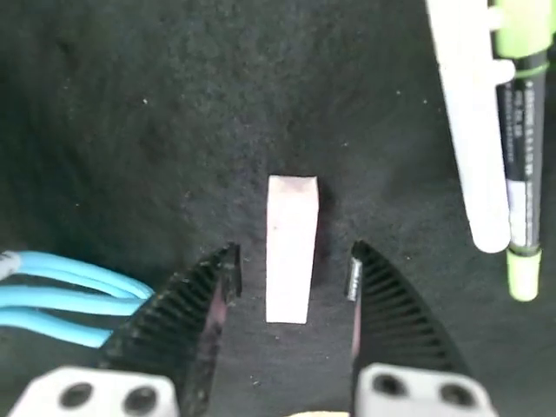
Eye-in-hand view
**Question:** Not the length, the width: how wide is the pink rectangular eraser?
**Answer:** about 0.016 m

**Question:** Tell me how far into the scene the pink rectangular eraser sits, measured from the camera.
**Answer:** about 0.134 m

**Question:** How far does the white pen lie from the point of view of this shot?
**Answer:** about 0.108 m

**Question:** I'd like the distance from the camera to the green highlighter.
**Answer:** about 0.112 m

